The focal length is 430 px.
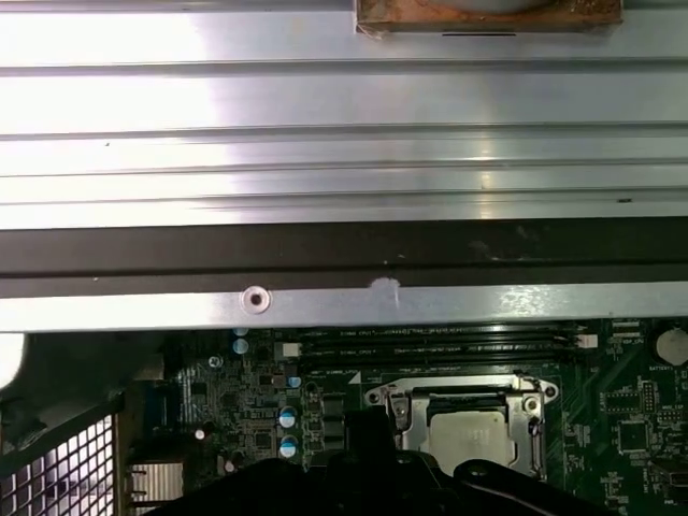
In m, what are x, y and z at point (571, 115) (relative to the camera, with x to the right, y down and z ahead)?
(0.140, -0.090, 0.258)

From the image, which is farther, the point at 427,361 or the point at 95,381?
the point at 427,361

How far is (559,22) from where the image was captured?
24.8cm

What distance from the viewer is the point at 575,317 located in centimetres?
7.7

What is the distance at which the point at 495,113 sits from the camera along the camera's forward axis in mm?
256

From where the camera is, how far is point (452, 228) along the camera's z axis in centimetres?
7.5

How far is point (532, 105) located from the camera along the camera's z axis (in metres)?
0.257

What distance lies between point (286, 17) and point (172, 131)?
9.6 cm

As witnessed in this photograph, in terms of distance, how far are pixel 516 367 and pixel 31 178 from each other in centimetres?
29.5

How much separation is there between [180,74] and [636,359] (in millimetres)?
303

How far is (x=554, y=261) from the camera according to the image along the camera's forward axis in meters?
0.076

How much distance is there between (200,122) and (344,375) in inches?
6.63

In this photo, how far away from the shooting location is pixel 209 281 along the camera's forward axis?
0.075m

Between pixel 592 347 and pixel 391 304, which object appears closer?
pixel 391 304

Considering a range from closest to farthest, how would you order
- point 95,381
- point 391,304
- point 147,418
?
point 391,304, point 95,381, point 147,418

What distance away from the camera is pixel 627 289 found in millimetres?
77

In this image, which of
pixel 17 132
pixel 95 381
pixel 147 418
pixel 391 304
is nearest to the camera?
pixel 391 304

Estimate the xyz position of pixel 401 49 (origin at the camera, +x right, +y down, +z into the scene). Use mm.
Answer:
(36, -127, 253)

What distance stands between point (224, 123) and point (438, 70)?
0.431ft

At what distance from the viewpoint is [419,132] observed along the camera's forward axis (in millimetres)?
256

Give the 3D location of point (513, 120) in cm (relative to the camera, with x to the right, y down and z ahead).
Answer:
(10.4, -8.6, 25.7)

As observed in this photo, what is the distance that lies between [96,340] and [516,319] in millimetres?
112

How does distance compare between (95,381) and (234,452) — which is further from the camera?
(234,452)
